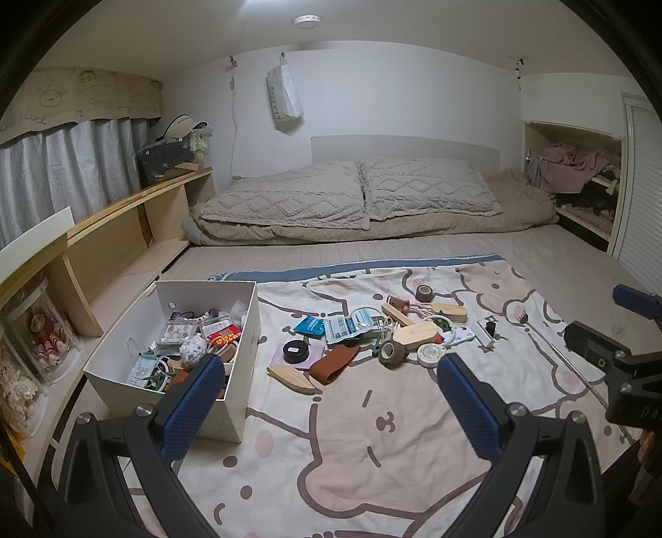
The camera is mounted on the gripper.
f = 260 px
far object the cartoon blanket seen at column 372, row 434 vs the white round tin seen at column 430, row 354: white round tin
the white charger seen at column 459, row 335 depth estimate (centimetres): 47.6
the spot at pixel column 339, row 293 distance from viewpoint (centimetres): 62.0
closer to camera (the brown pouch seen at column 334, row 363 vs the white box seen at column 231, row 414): white box
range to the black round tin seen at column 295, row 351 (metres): 0.448
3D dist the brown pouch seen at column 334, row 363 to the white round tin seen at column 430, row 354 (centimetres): 17.7
